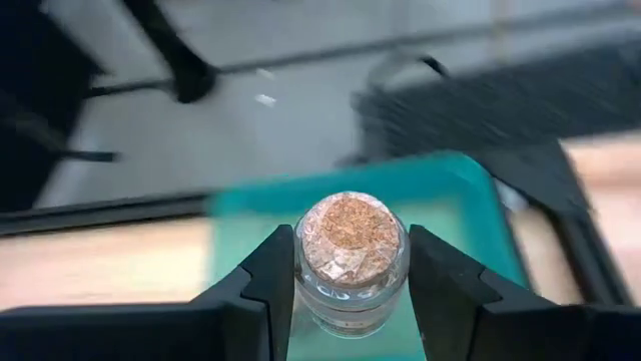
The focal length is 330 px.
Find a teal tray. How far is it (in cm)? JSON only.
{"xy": [435, 189], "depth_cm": 24.5}
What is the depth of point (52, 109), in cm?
142.2
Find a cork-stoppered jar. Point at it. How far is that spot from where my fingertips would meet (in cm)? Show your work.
Where the fingertips would meet: at (352, 236), depth ≈ 10.9 cm
Cork-stoppered jar: at (353, 242), depth ≈ 9.6 cm
Ahead = object depth - fingertip depth = 9.6 - 10.9 = -1.3 cm
Right of the fingertips ≈ -0.1 cm
Down from the fingertips ≈ -0.1 cm
Distance = sqrt(ahead^2 + right^2 + down^2) = sqrt((-1.3)^2 + (-0.1)^2 + (-0.1)^2) = 1.3 cm
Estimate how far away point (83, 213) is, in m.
0.304
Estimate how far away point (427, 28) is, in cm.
155.6
